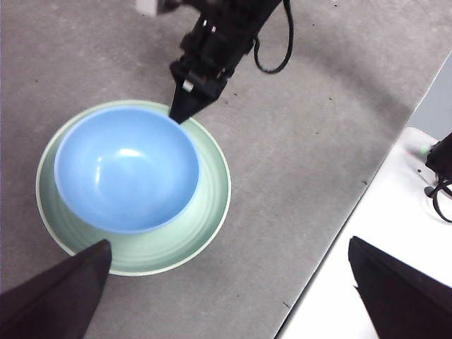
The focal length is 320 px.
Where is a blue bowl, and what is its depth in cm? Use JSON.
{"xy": [126, 165], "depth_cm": 36.8}
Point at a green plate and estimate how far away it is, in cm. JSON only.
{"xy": [152, 252], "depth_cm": 37.9}
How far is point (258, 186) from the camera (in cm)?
45.9
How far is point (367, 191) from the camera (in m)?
0.477
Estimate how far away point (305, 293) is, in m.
0.400
